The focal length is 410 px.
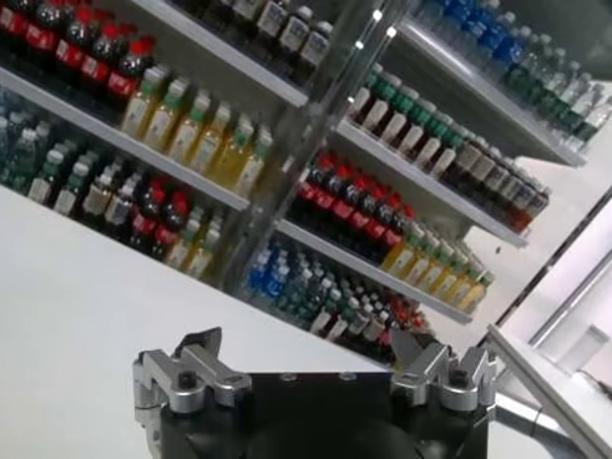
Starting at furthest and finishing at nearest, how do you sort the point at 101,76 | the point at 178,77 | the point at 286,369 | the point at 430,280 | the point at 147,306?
the point at 430,280
the point at 178,77
the point at 101,76
the point at 286,369
the point at 147,306

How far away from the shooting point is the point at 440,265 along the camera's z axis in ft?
4.885

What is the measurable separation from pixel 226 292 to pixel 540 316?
204.3 cm

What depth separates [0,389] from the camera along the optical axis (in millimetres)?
274

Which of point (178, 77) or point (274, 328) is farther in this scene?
point (178, 77)

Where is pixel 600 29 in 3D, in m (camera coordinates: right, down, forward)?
(1.005, -0.684, 1.466)

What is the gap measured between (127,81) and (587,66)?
5.291 feet

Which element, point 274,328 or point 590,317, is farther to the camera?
point 590,317

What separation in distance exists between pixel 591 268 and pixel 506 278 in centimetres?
55.2

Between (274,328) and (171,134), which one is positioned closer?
(274,328)

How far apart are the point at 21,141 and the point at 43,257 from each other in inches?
35.47

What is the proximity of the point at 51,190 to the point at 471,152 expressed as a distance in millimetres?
1325

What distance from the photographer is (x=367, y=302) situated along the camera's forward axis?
5.075 feet

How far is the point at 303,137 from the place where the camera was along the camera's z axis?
1.153m

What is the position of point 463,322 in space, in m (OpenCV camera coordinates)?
(0.595, 0.353, 1.589)

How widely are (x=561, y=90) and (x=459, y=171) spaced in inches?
16.82

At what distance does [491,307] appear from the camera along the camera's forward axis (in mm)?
2311

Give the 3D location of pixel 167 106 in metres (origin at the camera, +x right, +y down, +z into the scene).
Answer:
(-0.390, -0.344, 1.138)

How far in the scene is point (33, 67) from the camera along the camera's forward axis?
3.427 feet

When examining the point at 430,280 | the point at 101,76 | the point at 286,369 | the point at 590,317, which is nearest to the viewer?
the point at 286,369

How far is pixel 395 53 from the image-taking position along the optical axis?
4.756 feet

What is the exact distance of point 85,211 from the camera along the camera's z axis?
1188mm

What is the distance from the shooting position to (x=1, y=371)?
285mm
